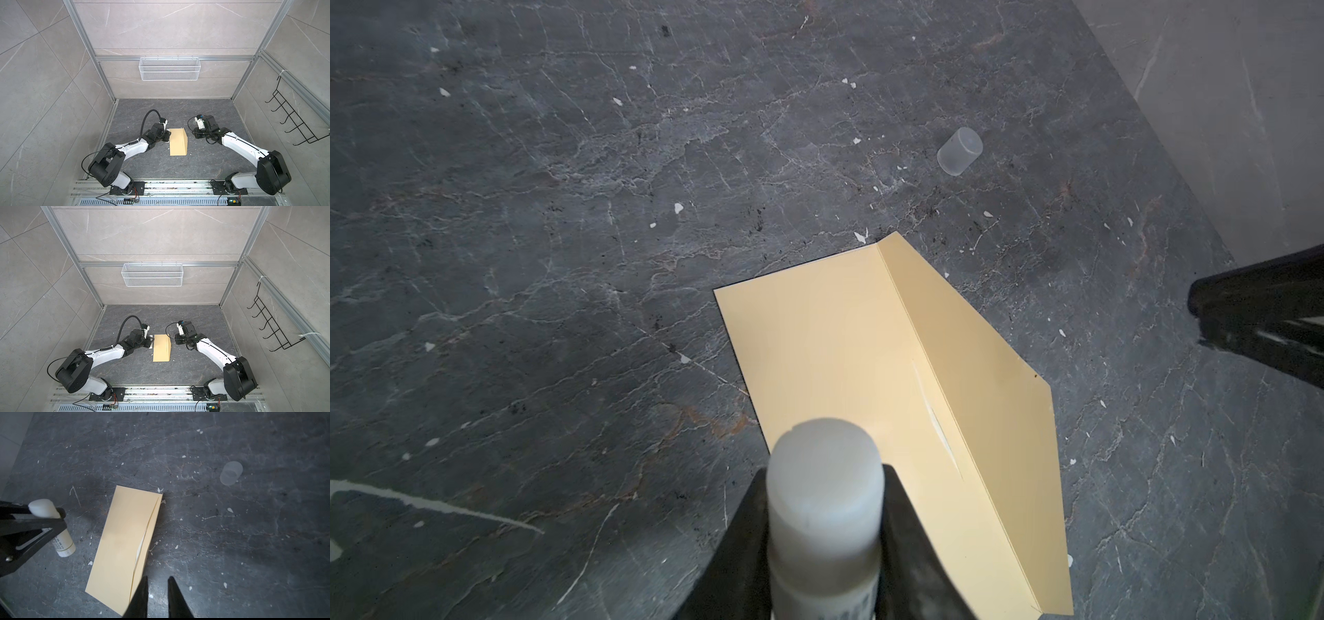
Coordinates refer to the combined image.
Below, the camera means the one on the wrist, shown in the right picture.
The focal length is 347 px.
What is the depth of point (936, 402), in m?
0.210
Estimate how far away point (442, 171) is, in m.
0.156
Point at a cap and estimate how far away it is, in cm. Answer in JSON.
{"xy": [960, 151], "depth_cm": 26.8}
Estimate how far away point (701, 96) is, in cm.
21.9
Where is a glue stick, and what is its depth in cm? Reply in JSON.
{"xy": [824, 516], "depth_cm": 6.1}
